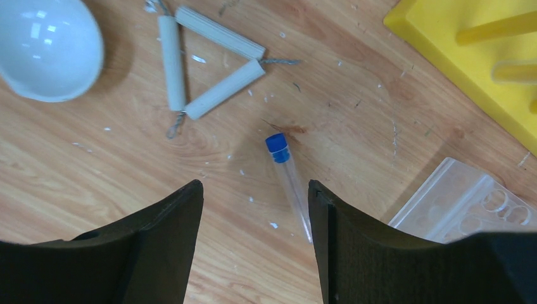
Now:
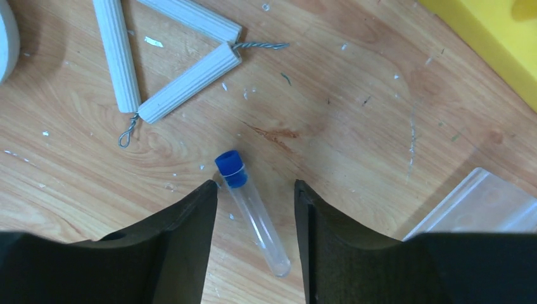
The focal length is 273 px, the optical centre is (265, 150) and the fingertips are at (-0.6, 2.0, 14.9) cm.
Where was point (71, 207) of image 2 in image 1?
[120, 191]
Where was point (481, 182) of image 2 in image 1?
[449, 169]
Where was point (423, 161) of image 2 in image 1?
[404, 152]
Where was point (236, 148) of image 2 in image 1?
[258, 141]
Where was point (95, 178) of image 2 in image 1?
[142, 166]
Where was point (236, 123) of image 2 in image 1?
[258, 121]
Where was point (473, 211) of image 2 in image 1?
[445, 193]
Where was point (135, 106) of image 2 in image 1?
[182, 106]
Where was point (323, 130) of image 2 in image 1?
[325, 126]
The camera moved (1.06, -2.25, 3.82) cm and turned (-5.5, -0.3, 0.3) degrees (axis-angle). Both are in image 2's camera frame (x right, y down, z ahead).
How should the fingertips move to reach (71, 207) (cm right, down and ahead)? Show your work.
In image 1: (120, 191)
Lens distortion: small
Without the rotation = (120, 191) rotated by (5.5, 0.3, -0.3) degrees = (123, 165)
Disparity in x = 123 - 71 = 52 px
Pixels from centre = 123 - 265 = -142 px
Depth = (focal length * move right - pixels from centre * move ahead) / disparity = (273 * 1.06 - (-142) * 3.82) / 52 = (289.38 - (-542.44)) / 52 = 831.82 / 52 = 16.0 cm
Right of the camera = (x - centre x) * depth / focal length = (71 - 265) * 16.0 / 273 = -11.4 cm
Down from the camera = (y - centre y) * depth / focal length = (207 - 150) * 16.0 / 273 = 3.3 cm
From the fingertips = (right, down, depth) - fingertips = (-11.4, 3.3, 16.0) - (-0.6, 2.0, 14.9) = (-10.8, 1.3, 1.1) cm
Would the fingertips close on that exact spot? no
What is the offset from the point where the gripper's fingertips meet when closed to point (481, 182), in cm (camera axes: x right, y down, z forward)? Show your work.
In image 1: (449, 169)
Lens distortion: small
Without the rotation = (449, 169) rotated by (5.5, 0.3, -0.3) degrees = (451, 142)
Disparity in y = 142 - 182 = -40 px
Pixels from centre = 142 - 150 = -8 px
Depth = (focal length * move down - pixels from centre * move ahead) / disparity = (273 * (-2.25) - (-8) * 3.82) / (-40) = (-614.25 - (-30.56)) / (-40) = -583.69 / (-40) = 14.6 cm
Right of the camera ≈ 11.7 cm
Down from the camera ≈ 1.8 cm
From the fingertips = (right, down, depth) - fingertips = (11.7, 1.8, 14.6) - (-0.6, 2.0, 14.9) = (12.3, -0.2, -0.3) cm
Would the fingertips close on that exact spot? no
